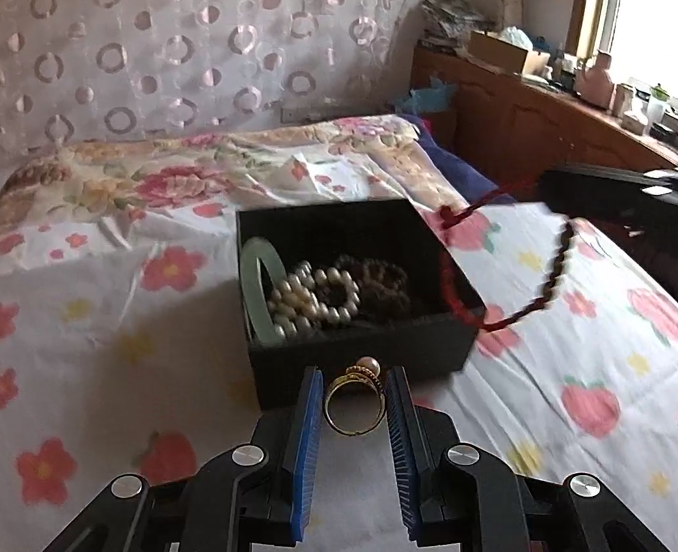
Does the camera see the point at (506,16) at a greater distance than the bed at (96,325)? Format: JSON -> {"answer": true}
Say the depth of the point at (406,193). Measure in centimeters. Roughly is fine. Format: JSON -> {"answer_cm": 99}
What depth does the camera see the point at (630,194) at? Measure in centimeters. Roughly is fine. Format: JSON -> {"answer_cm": 11}
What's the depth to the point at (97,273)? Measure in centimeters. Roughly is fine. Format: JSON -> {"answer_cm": 29}
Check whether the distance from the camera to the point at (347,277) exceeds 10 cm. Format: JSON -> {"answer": true}
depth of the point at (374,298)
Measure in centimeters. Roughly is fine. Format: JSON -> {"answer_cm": 26}
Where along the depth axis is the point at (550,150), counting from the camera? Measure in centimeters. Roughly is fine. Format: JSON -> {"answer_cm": 137}
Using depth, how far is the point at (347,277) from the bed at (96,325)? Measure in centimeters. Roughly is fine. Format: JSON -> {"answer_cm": 19}
